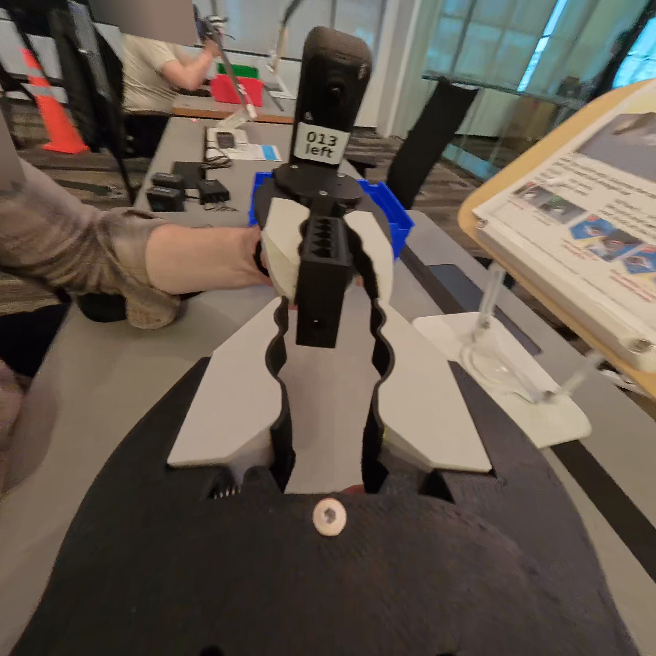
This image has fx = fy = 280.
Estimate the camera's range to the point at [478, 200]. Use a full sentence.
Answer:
The point at [478, 200] has a depth from the camera of 37.0 cm.
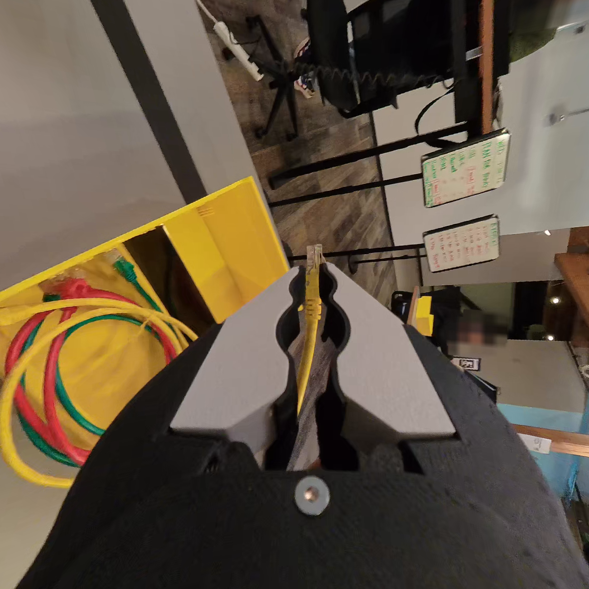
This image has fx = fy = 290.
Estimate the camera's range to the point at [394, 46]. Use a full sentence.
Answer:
The point at [394, 46] has a depth from the camera of 157.5 cm.
